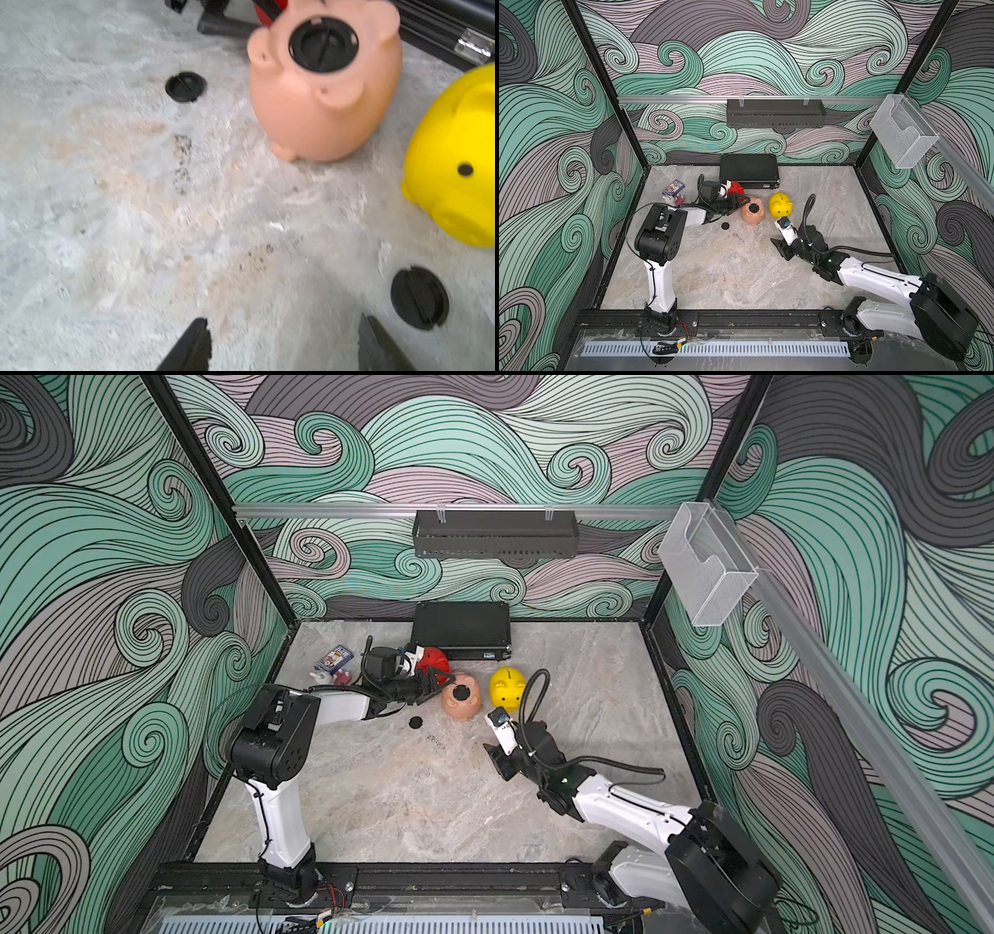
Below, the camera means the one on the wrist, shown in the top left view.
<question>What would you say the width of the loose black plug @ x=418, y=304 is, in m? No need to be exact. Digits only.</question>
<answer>0.04</answer>
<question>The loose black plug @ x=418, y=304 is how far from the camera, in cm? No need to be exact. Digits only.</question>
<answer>19</answer>
